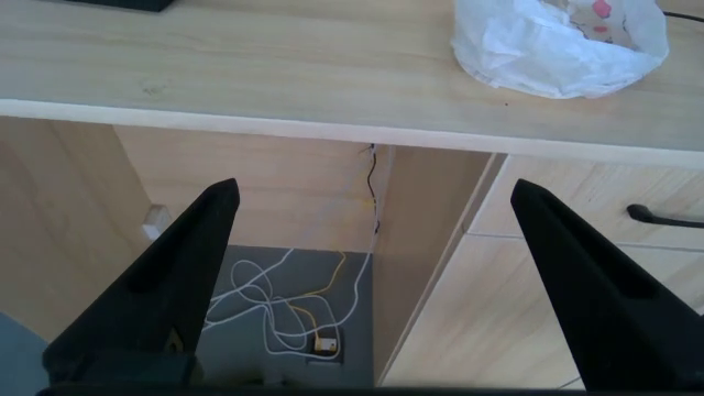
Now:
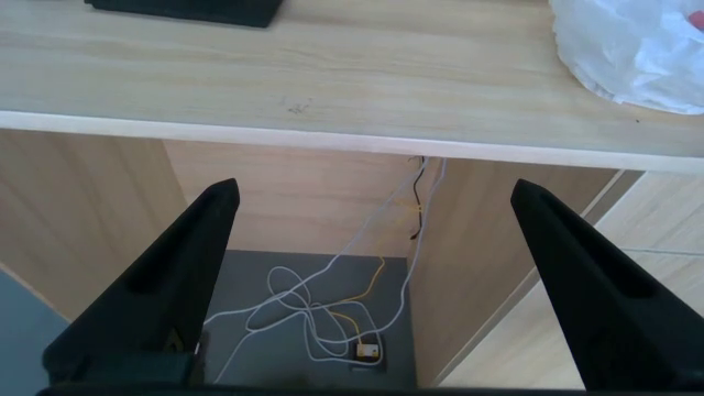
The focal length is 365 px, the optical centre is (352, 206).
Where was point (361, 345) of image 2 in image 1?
[319, 339]
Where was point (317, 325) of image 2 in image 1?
[276, 318]
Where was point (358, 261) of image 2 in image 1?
[321, 255]
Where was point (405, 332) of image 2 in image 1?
[364, 327]
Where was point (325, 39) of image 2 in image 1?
[212, 24]
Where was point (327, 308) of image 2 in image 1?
[287, 302]
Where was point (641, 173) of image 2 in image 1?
[506, 156]
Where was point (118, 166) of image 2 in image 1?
[57, 155]
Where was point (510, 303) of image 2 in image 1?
[428, 292]
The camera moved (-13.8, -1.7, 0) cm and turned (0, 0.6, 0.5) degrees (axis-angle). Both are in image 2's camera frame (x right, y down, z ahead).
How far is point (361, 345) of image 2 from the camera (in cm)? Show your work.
In image 1: (319, 339)
Lens distortion: small
With the camera's turn undone = (319, 339) rotated by (0, -0.6, -0.5) degrees = (316, 339)
Disparity in x = 316 - 361 = -45 px
Pixels from centre = 316 - 352 = -36 px
Depth = (focal length · move right - pixels from centre · move ahead) / disparity = (365 · (-13.8) - (-36) · 0) / (-45) = (-5037 - 0) / (-45) = -5037 / (-45) = 111.9 cm
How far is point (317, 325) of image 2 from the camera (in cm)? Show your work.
In image 1: (276, 318)
Lens distortion: small
With the camera's turn undone = (276, 318) rotated by (0, -0.6, -0.5) degrees = (273, 319)
Disparity in x = 273 - 317 = -44 px
Pixels from centre = 273 - 352 = -79 px
Depth = (focal length · move right - pixels from centre · move ahead) / disparity = (365 · (-13.8) - (-79) · 0) / (-44) = (-5037 - 0) / (-44) = -5037 / (-44) = 114.5 cm
